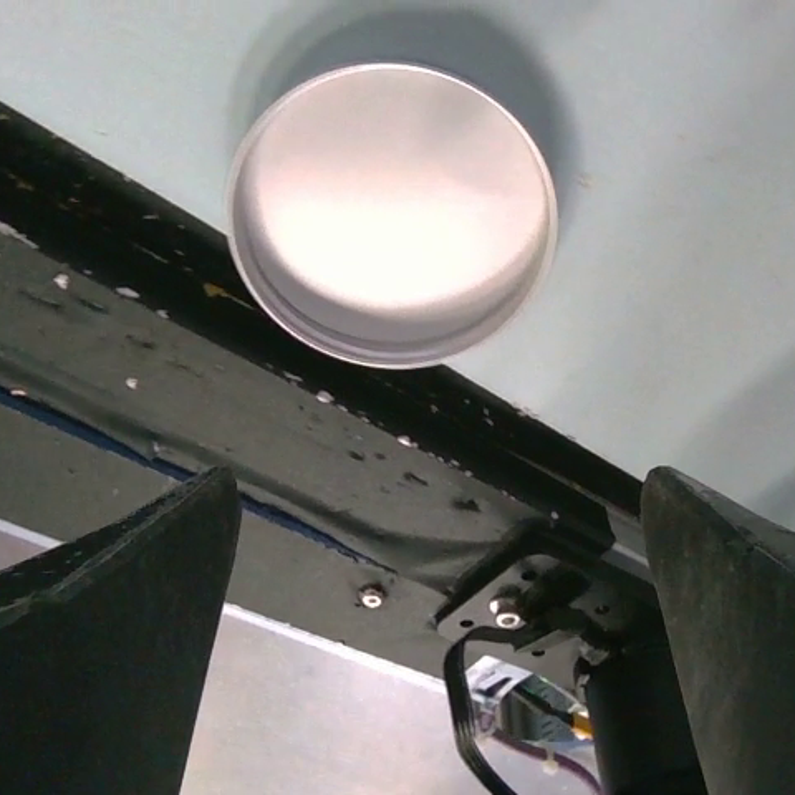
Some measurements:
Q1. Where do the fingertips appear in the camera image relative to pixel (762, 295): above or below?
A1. below

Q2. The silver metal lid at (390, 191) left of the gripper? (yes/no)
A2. yes

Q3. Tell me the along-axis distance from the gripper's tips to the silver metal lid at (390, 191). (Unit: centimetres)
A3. 8.2

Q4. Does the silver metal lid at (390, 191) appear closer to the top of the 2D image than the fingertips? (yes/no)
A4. yes

